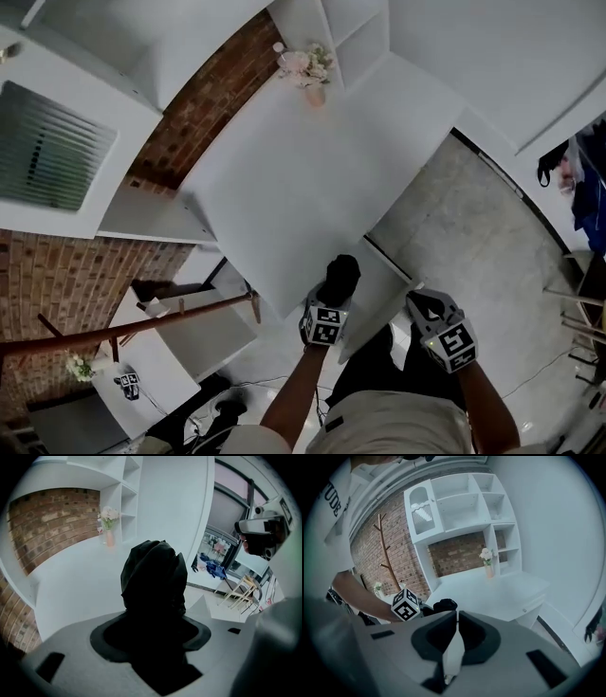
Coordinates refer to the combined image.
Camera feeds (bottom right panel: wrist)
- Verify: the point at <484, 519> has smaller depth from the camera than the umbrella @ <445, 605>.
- nope
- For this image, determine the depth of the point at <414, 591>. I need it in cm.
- The camera is 105.7 cm from the point at <414, 591>.
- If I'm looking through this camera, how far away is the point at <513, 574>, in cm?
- Around 62.3 cm.
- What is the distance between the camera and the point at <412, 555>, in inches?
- The camera is 34.6 in from the point at <412, 555>.
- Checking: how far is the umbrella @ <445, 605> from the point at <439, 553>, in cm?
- approx 76.0 cm
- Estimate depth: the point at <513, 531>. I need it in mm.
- Around 544 mm.
